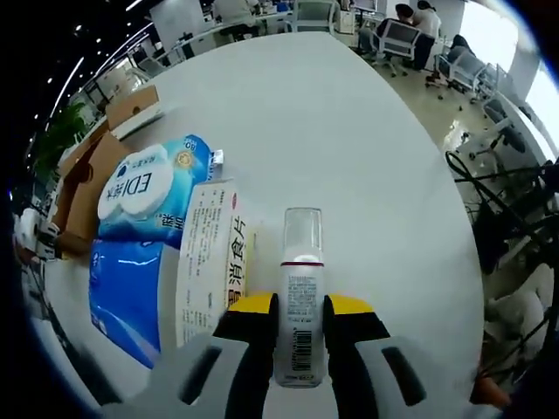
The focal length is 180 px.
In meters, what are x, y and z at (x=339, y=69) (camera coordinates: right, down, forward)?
(0.096, -0.290, 0.279)

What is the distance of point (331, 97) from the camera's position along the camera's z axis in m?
0.230

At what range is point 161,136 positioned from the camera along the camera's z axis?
245 mm

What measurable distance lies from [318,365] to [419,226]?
0.144 meters

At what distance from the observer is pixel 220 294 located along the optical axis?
0.072m

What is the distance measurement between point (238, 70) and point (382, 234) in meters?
0.441

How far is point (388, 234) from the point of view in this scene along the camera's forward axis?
0.472 ft

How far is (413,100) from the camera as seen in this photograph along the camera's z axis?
4.853ft

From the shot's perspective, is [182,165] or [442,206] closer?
[182,165]

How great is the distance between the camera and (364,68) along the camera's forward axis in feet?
0.922

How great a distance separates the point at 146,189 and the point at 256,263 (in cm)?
10.5

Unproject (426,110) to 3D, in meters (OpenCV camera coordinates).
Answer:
(1.515, -1.156, 1.410)

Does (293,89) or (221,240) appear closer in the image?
(221,240)

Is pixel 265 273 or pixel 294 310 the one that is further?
pixel 265 273

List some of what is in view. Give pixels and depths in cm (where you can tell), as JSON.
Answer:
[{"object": "white bottle", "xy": [302, 253], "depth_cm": 10.9}, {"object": "soft blue-and-white tissue pack", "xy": [148, 188], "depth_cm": 10.2}, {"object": "blue pack", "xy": [127, 288]}, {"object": "white table", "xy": [349, 131], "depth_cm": 19.6}]

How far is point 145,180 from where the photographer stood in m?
0.105

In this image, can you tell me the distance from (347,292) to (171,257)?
12.7cm

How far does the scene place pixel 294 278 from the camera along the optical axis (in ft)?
0.335
